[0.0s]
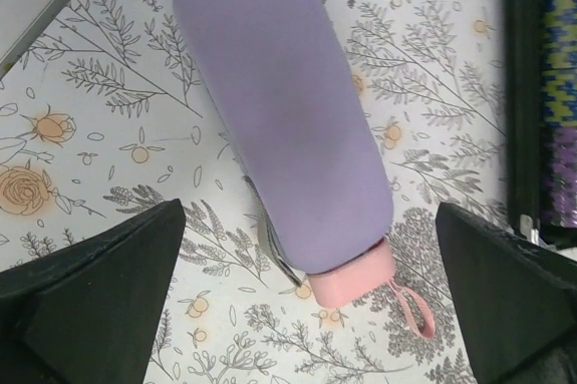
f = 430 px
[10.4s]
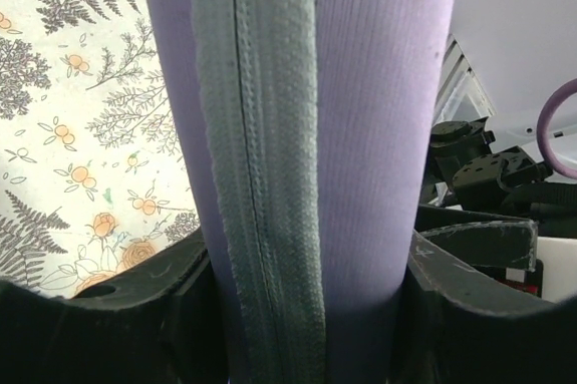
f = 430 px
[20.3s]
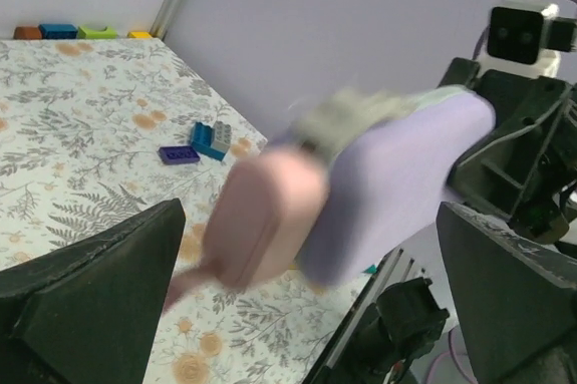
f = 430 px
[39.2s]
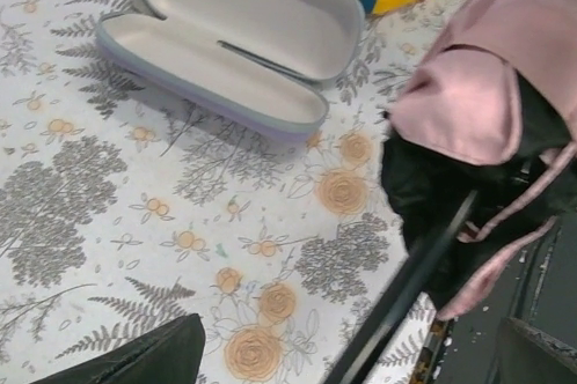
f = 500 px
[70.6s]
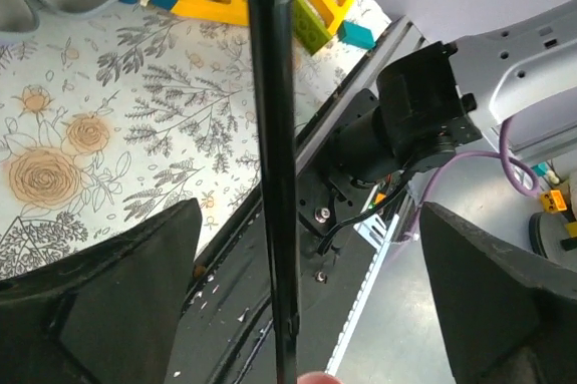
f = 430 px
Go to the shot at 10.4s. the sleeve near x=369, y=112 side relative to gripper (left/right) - right
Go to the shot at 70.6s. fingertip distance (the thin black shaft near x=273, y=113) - 77 mm
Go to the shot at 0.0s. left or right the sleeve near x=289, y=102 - left
